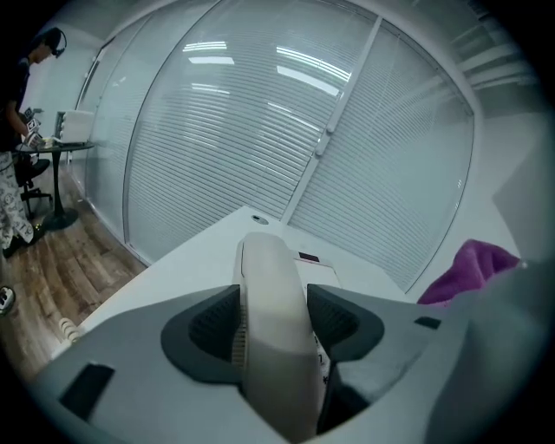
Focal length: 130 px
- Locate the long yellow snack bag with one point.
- I don't see any long yellow snack bag in this image.
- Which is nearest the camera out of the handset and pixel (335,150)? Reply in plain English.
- Looks like the handset.
